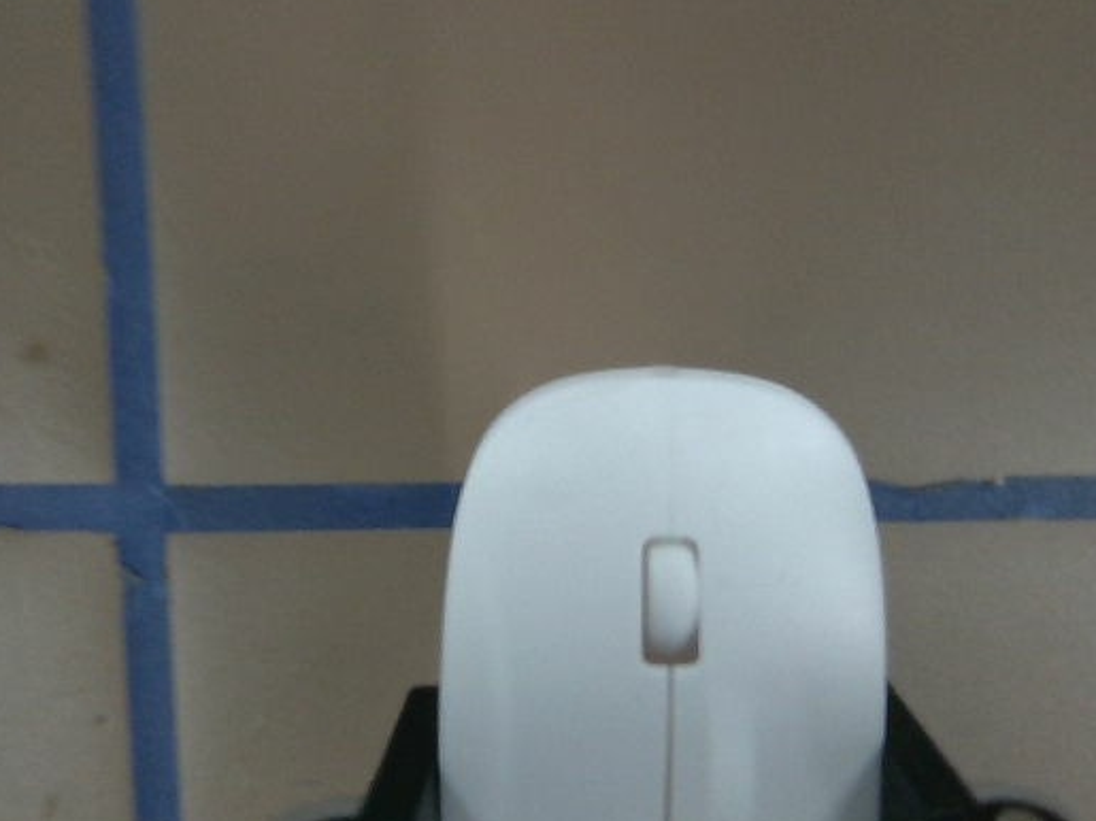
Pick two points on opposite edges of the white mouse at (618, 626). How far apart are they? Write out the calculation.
Physical size ≈ 5.7 cm
Opposite edges: (445, 626), (882, 626)
Size in the image = 882 - 445 = 437 px
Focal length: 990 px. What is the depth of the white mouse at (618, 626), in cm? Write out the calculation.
Depth = focal length * physical size / size in the image = 990 * 5.7 / 437 = 12.9 cm
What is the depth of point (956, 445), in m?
0.221
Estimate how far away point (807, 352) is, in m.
0.216
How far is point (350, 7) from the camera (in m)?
0.201
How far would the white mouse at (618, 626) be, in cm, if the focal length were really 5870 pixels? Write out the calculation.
Depth = focal length * physical size / size in the image = 5870 * 5.7 / 437 = 76.6 cm
